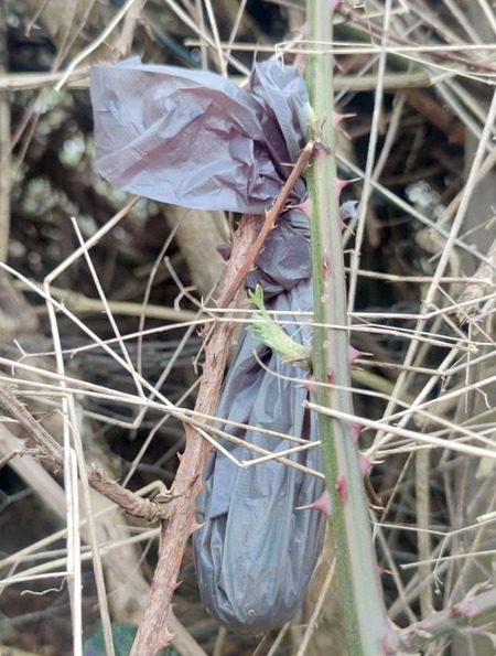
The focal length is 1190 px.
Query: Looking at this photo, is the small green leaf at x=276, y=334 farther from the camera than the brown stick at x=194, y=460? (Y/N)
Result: N
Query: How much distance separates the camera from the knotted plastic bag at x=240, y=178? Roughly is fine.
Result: 46 cm
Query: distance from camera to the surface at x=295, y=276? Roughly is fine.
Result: 48 cm
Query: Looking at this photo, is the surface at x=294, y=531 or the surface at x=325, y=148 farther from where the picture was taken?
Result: The surface at x=294, y=531
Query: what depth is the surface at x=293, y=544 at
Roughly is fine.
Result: 47 cm
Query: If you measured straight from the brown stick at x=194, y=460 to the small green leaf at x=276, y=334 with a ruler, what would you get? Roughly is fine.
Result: 8 cm
